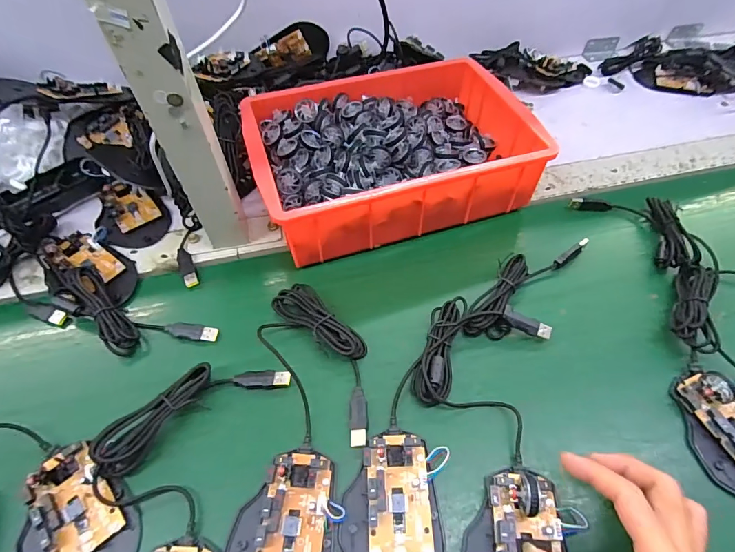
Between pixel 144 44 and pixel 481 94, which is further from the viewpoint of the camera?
pixel 481 94

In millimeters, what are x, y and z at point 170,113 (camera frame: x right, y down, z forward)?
(-147, -122, 313)

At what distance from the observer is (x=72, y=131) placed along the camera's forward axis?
511 mm

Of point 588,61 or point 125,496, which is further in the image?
point 588,61

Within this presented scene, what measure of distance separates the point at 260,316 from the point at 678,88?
685 mm

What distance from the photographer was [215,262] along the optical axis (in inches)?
17.43

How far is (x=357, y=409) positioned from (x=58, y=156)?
46.7 cm

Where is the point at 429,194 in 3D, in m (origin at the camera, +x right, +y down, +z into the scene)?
(0.060, -0.079, 0.401)

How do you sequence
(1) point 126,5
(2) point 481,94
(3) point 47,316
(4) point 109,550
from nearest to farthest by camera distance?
(1) point 126,5, (4) point 109,550, (3) point 47,316, (2) point 481,94

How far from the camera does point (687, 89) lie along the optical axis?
60.8 cm

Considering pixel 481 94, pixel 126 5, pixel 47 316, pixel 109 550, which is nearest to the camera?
pixel 126 5

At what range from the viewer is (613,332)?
1.243ft

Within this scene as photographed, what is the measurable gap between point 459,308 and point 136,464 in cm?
29.3

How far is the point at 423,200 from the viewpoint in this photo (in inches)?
16.01

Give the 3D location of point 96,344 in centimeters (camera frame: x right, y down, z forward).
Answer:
(-25.2, 6.3, 39.1)

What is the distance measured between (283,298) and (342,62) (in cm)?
37.0

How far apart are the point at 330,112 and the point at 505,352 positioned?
0.33 metres

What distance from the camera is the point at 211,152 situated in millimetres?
350

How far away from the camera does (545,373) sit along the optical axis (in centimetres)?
35.7

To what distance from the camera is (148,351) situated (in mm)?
386

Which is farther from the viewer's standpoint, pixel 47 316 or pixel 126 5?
pixel 47 316

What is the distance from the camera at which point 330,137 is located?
1.488 ft
